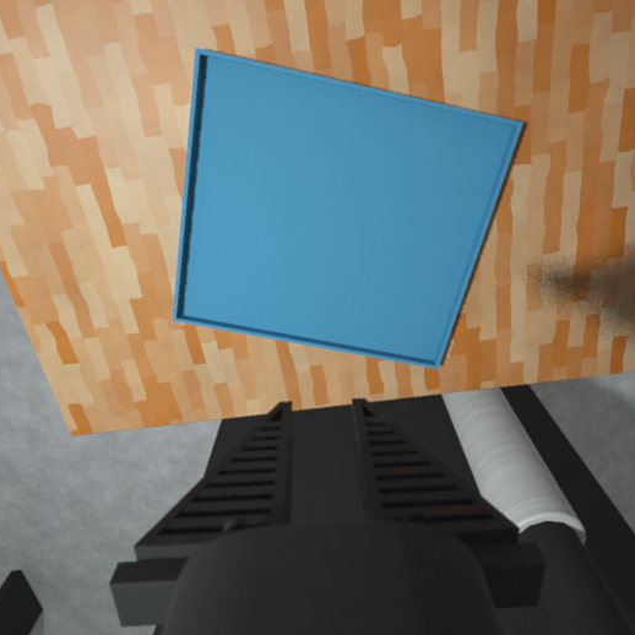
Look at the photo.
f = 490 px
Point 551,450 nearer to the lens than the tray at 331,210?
no
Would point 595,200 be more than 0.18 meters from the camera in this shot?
yes
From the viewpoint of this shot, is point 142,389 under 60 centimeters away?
yes
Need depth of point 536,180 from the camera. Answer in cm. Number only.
39
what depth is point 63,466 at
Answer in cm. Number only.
131
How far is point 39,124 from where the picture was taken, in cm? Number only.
38
